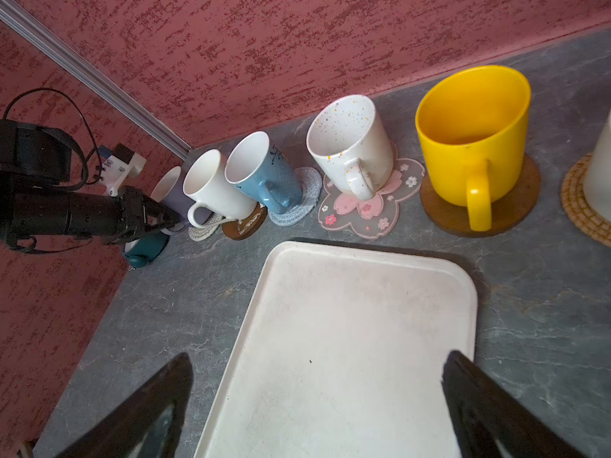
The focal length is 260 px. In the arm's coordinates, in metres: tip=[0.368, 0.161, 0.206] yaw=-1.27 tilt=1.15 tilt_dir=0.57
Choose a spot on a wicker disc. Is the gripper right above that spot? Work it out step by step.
Wicker disc: at (586, 214)
Spot straight below the gripper: (425, 399)
Offset right in the picture: about 0.165 m
Offset up in the picture: about 0.124 m
Picture right, in the arm's axes = (cos(yaw), sin(yaw)) = (cos(-1.27), sin(-1.27)) = (0.296, -0.955)
Picture up, in the arm's axes = (-sin(yaw), cos(yaw)) = (0.955, 0.296)
Move = offset right * picture right + offset up * picture up = 0.165 * (0.296, -0.955) + 0.124 * (0.955, 0.296) = (0.167, -0.121) m
New position = tip + move = (0.368, 0.161) + (0.167, -0.121) = (0.535, 0.040) m
Distance to move = sqrt(0.167^2 + (-0.121)^2) = 0.206 m
Lined up (within 0.02 m)? 0.206 >= 0.02, so no
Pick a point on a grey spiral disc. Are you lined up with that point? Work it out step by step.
Grey spiral disc: at (300, 199)
Spot straight below the gripper: (425, 399)
Offset right in the picture: about -0.129 m
Offset up in the picture: about 0.255 m
Picture right, in the arm's axes = (cos(yaw), sin(yaw)) = (cos(-1.27), sin(-1.27)) = (0.296, -0.955)
Picture up, in the arm's axes = (-sin(yaw), cos(yaw)) = (0.955, 0.296)
Move = offset right * picture right + offset up * picture up = -0.129 * (0.296, -0.955) + 0.255 * (0.955, 0.296) = (0.205, 0.199) m
New position = tip + move = (0.368, 0.161) + (0.205, 0.199) = (0.573, 0.360) m
Distance to move = sqrt(0.205^2 + 0.199^2) = 0.286 m
Lined up (within 0.02 m)? 0.286 >= 0.02, so no
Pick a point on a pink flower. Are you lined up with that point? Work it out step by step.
Pink flower: at (369, 214)
Spot straight below the gripper: (425, 399)
Offset right in the picture: about -0.026 m
Offset up in the picture: about 0.194 m
Picture right, in the arm's axes = (cos(yaw), sin(yaw)) = (cos(-1.27), sin(-1.27)) = (0.296, -0.955)
Picture up, in the arm's axes = (-sin(yaw), cos(yaw)) = (0.955, 0.296)
Move = offset right * picture right + offset up * picture up = -0.026 * (0.296, -0.955) + 0.194 * (0.955, 0.296) = (0.178, 0.082) m
New position = tip + move = (0.368, 0.161) + (0.178, 0.082) = (0.546, 0.243) m
Distance to move = sqrt(0.178^2 + 0.082^2) = 0.196 m
Lined up (within 0.02 m)? 0.196 >= 0.02, so no
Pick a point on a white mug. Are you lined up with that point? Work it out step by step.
White mug: at (214, 189)
Spot straight below the gripper: (425, 399)
Offset right in the picture: about -0.222 m
Offset up in the picture: about 0.246 m
Picture right, in the arm's axes = (cos(yaw), sin(yaw)) = (cos(-1.27), sin(-1.27)) = (0.296, -0.955)
Picture up, in the arm's axes = (-sin(yaw), cos(yaw)) = (0.955, 0.296)
Move = offset right * picture right + offset up * picture up = -0.222 * (0.296, -0.955) + 0.246 * (0.955, 0.296) = (0.169, 0.285) m
New position = tip + move = (0.368, 0.161) + (0.169, 0.285) = (0.537, 0.446) m
Distance to move = sqrt(0.169^2 + 0.285^2) = 0.331 m
Lined up (within 0.02 m)? 0.331 >= 0.02, so no
